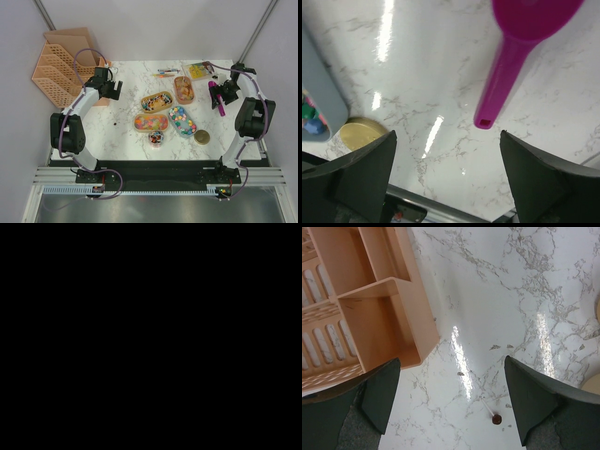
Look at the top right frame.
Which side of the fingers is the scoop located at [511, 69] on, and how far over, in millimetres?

59 millimetres to the right

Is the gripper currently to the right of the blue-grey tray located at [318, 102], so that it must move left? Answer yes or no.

yes

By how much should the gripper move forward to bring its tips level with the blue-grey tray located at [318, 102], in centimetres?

6.3 centimetres

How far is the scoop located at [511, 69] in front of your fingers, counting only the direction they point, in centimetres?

5.7 centimetres

